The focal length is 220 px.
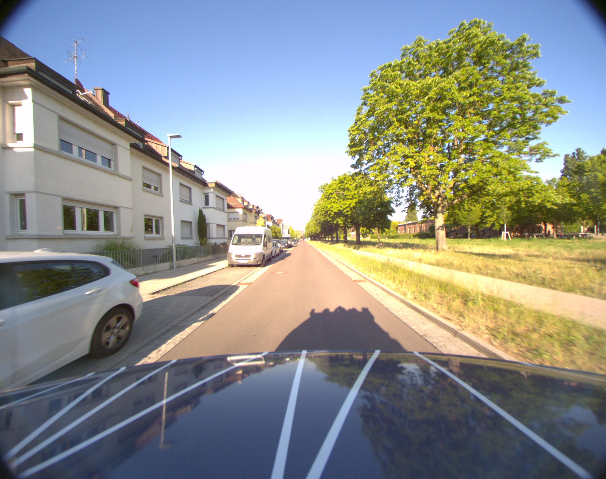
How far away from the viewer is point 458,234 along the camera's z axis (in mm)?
58789

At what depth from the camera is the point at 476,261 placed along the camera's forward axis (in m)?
10.8

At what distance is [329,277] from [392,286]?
3.12 m

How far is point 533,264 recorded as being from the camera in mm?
9372

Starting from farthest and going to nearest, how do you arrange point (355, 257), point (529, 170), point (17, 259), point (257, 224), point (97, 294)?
point (257, 224), point (355, 257), point (529, 170), point (17, 259), point (97, 294)

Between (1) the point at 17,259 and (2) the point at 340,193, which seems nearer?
(1) the point at 17,259

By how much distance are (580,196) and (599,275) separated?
2727 centimetres

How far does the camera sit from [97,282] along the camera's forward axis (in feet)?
10.0

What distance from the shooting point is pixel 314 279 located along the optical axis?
9.68 metres

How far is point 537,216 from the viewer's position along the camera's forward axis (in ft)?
141

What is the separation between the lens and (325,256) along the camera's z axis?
838 inches

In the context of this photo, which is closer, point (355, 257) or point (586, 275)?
point (586, 275)

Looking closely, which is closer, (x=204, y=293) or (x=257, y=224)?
(x=204, y=293)

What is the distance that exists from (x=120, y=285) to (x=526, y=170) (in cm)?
1503

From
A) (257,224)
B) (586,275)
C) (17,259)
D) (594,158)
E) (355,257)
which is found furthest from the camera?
(257,224)

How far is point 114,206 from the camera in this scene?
10493 mm

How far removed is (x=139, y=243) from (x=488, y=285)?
1720cm

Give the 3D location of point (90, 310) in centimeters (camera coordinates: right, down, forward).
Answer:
(-267, 89, 274)

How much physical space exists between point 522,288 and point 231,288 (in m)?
9.17

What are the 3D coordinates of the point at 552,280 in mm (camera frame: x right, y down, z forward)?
(7560, 1255, 6488)

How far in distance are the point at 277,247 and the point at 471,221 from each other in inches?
1318

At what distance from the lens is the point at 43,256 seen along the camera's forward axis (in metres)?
7.63

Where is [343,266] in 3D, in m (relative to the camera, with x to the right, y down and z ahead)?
(2.52, 1.65, 13.37)
